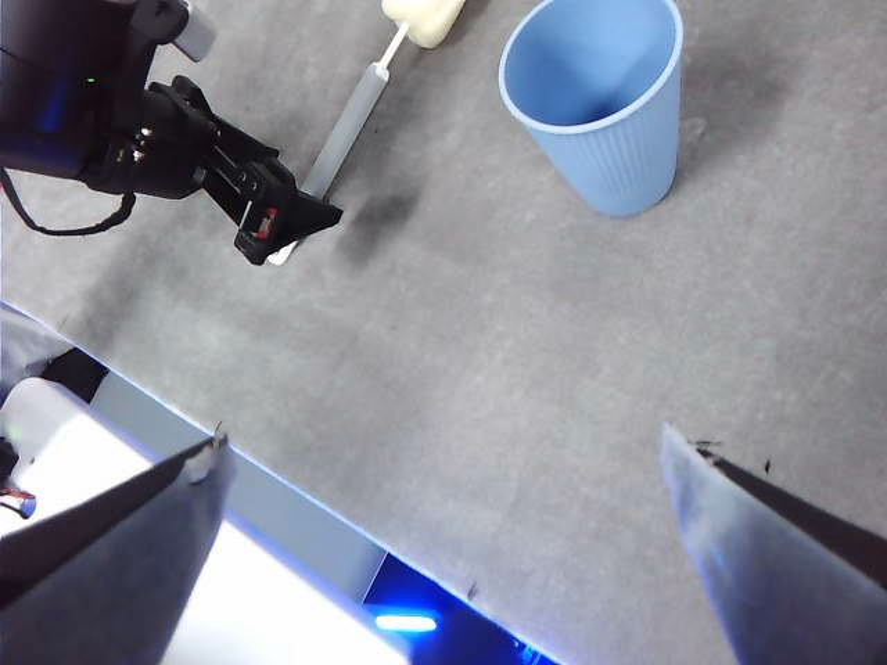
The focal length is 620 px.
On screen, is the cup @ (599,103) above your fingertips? Yes.
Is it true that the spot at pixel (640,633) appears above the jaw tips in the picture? No.
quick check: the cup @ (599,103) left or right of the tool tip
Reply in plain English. Relative to my fingers, the cup @ (599,103) is on my right.
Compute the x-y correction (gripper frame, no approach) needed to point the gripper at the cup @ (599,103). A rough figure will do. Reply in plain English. The in-plane displacement from the gripper axis to the cup @ (599,103) amounts to 0.08m right and 0.06m up.
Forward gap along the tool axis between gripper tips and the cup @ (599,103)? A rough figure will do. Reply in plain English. Along where the gripper points, the separation between its tips and the cup @ (599,103) is 0.26m.
